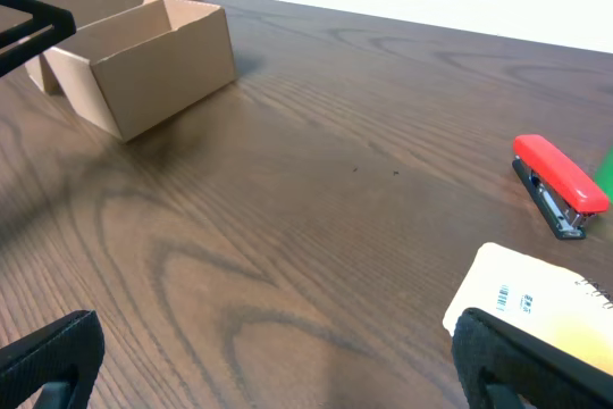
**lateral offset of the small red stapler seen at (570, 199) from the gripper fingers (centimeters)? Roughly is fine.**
Estimate: 21 centimeters to the right.

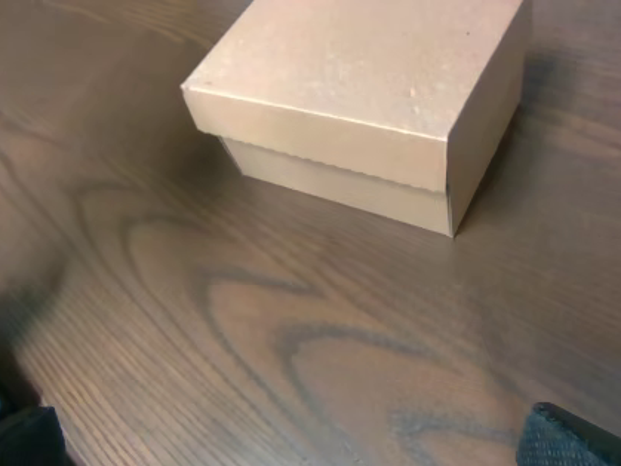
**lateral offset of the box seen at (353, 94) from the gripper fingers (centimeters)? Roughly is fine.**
Estimate: 4 centimeters to the right.

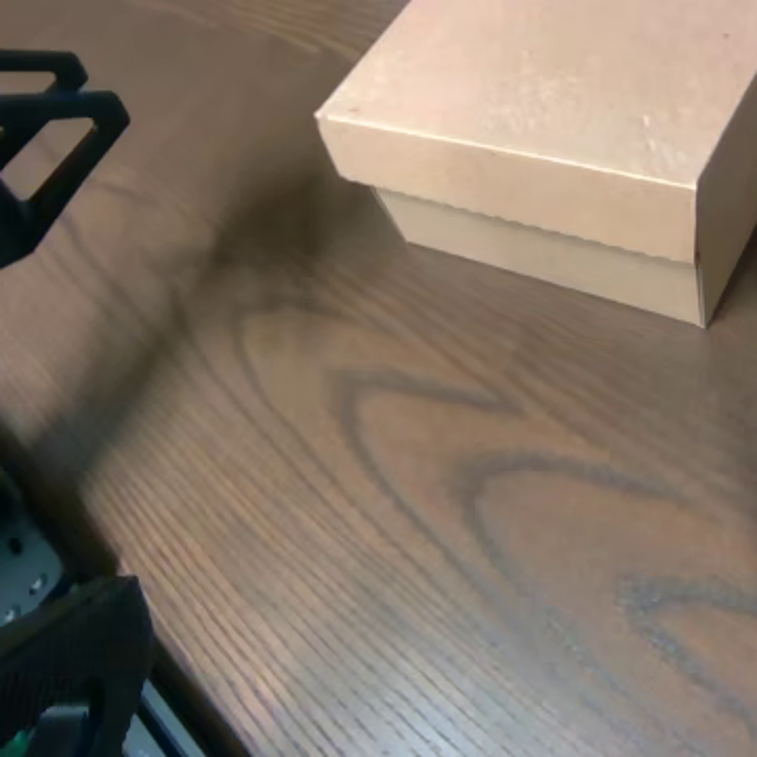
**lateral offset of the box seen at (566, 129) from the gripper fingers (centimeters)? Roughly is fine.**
Estimate: 4 centimeters to the right.

